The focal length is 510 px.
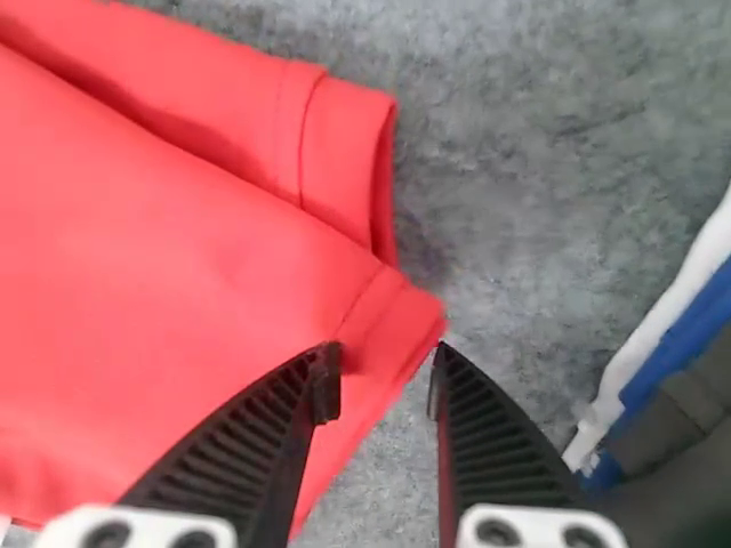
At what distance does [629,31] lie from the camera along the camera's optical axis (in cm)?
13.5

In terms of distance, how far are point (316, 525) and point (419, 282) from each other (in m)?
0.102

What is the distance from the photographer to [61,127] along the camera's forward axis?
0.124 meters

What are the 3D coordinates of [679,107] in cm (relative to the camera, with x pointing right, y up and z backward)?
(8.2, 4.6, -14.1)

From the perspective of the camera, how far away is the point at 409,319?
0.436 ft

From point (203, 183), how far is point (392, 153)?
0.171 ft

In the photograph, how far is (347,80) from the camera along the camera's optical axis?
0.461 ft

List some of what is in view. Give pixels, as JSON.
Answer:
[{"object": "folded red shirt", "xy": [170, 287]}]

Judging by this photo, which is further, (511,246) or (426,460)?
(426,460)

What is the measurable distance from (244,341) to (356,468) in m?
0.071

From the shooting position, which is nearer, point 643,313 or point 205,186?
point 205,186

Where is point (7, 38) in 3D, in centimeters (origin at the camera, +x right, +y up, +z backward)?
(-9.8, 6.2, -13.4)

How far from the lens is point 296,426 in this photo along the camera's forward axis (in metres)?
0.105

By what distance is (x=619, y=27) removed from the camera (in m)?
0.135

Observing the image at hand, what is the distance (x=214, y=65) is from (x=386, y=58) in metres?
0.045

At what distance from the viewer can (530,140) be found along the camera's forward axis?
14.5 centimetres

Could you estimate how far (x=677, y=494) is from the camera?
10.8cm
